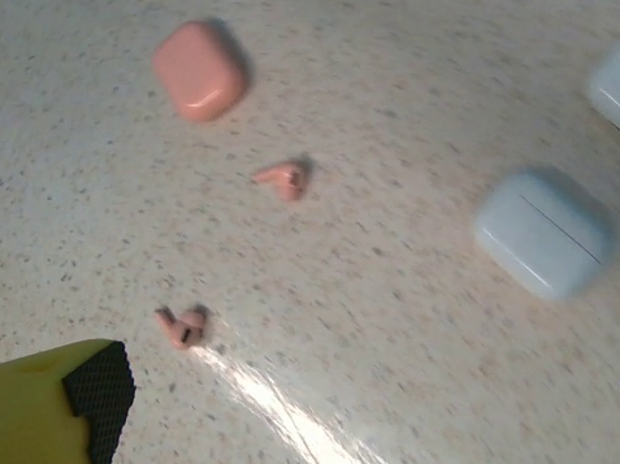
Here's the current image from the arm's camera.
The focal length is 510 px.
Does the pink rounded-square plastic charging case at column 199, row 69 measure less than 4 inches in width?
Yes
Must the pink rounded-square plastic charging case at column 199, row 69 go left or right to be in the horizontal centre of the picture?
Right
